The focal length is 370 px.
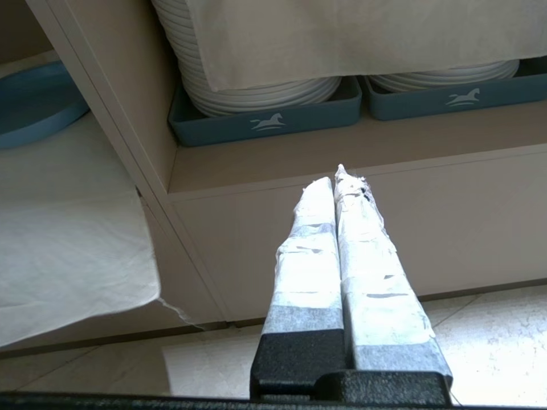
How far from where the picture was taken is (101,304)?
1.547ft

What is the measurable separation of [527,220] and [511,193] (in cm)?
7.3

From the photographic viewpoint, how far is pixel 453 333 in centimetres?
61.1

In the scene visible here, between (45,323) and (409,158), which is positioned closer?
(409,158)

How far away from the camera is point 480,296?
2.073 ft

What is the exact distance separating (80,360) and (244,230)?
51.0 cm

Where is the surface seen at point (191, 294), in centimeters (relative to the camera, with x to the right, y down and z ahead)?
(-12.7, 14.2, 59.7)

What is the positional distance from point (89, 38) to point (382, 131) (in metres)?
0.32

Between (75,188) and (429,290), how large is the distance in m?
0.54

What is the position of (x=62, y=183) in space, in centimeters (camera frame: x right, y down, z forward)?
(-23.6, -2.4, 43.6)

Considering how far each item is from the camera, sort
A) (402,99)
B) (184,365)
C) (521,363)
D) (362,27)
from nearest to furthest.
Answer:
(362,27) < (402,99) < (521,363) < (184,365)

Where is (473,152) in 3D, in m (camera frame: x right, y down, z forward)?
(0.223, -0.059, 0.392)

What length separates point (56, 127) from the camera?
0.43m

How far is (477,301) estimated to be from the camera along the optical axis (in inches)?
24.80

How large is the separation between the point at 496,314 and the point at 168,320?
57.9 centimetres

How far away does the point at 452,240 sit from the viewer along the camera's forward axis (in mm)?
500

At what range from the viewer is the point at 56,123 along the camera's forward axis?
0.43 meters

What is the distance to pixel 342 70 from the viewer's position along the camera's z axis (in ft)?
1.39

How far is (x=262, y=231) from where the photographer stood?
0.48 metres

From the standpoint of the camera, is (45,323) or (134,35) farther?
(45,323)

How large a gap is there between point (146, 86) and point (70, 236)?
0.19 metres

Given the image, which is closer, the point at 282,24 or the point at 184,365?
the point at 282,24

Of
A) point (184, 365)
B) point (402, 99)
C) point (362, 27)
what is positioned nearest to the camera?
point (362, 27)
